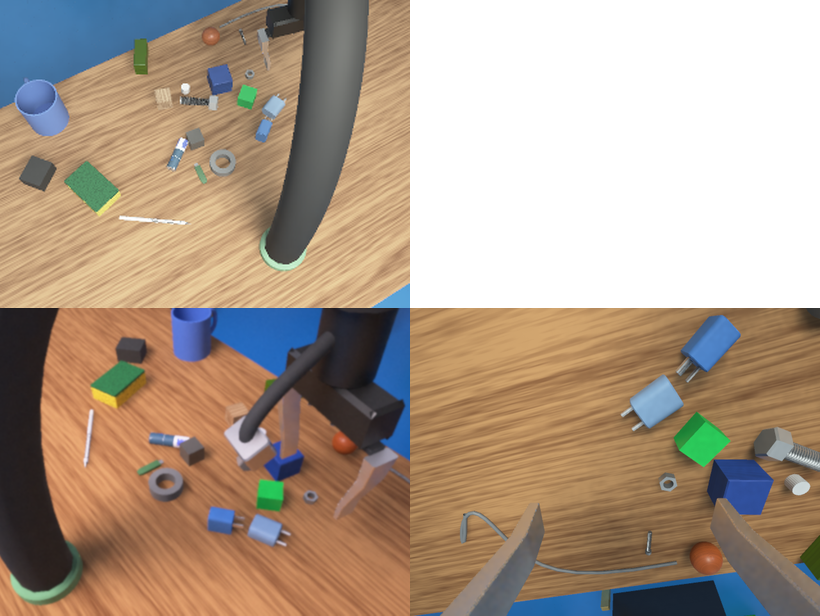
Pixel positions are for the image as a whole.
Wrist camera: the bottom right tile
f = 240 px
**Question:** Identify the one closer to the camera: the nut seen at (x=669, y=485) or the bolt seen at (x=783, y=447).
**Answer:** the bolt

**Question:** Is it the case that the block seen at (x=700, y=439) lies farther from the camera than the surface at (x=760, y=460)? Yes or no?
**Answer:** no

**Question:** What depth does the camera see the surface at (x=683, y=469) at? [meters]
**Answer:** approximately 0.290 m

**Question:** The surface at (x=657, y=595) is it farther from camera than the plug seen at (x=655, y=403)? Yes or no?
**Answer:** yes

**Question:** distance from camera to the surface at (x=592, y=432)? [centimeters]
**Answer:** approximately 26.9 cm

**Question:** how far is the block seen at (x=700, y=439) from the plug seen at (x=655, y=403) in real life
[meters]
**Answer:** approximately 0.058 m

